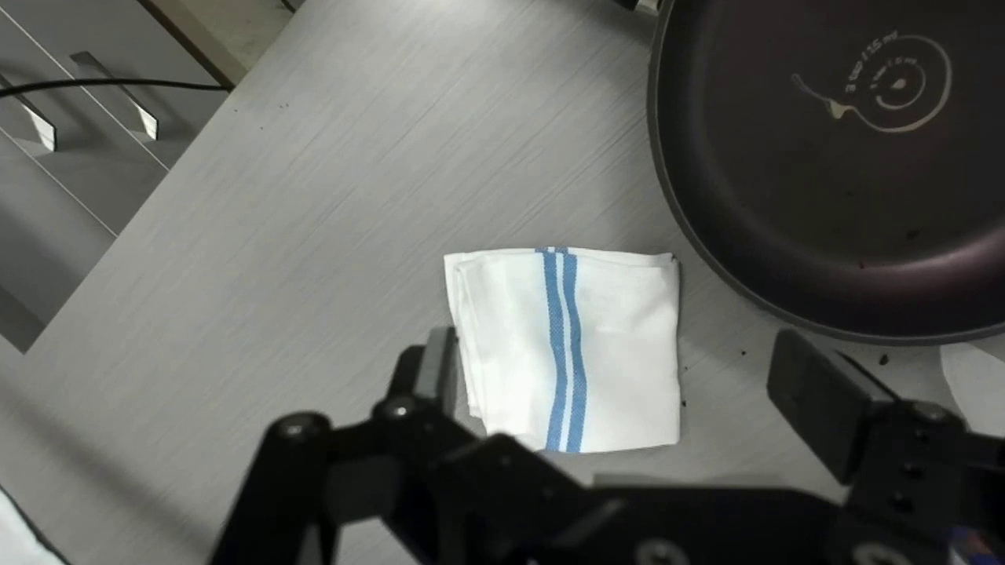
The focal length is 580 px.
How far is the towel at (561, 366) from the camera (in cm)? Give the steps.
Real size ≈ 14.6 cm
Endpoints: (561, 247), (562, 450)
Size in pixels = √((562 − 561)² + (450 − 247)²) = 203 px
Depth = focal length × real size / size in pixels = 580 × 14.6 / 203 = 41.7 cm
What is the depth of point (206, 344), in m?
0.49
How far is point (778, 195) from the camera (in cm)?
37.9
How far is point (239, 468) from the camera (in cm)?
53.2
